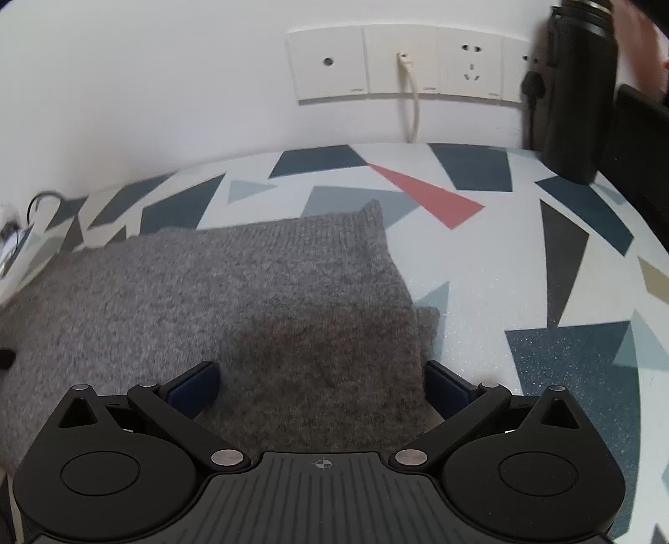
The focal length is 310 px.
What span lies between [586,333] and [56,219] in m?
0.711

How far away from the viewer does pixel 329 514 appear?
4.1cm

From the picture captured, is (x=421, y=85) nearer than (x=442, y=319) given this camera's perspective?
No

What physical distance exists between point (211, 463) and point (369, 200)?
24.9 cm

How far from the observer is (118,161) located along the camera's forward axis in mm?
386

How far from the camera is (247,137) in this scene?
36.5cm

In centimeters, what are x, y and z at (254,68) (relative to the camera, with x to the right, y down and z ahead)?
(-7.6, -26.5, 29.6)

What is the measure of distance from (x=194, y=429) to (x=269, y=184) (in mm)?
284

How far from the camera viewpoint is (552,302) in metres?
0.167

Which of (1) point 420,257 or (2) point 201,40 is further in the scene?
(2) point 201,40

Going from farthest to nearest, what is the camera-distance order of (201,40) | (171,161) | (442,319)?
(171,161), (201,40), (442,319)

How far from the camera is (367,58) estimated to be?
0.913 ft

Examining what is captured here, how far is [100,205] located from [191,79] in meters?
0.232

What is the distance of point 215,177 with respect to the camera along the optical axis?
0.349 meters

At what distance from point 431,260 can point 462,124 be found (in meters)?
0.244

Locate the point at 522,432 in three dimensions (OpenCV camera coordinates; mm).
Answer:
(49, 33, 58)

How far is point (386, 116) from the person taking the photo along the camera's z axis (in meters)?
0.332

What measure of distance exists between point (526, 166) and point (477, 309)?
0.785 feet

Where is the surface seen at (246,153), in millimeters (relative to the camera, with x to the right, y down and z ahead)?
(-97, -185, 382)

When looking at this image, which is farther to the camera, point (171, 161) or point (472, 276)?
point (171, 161)

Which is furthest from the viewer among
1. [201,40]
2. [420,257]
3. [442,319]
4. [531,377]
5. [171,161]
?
[171,161]

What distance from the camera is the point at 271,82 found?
12.19 inches

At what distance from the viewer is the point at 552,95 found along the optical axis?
228mm
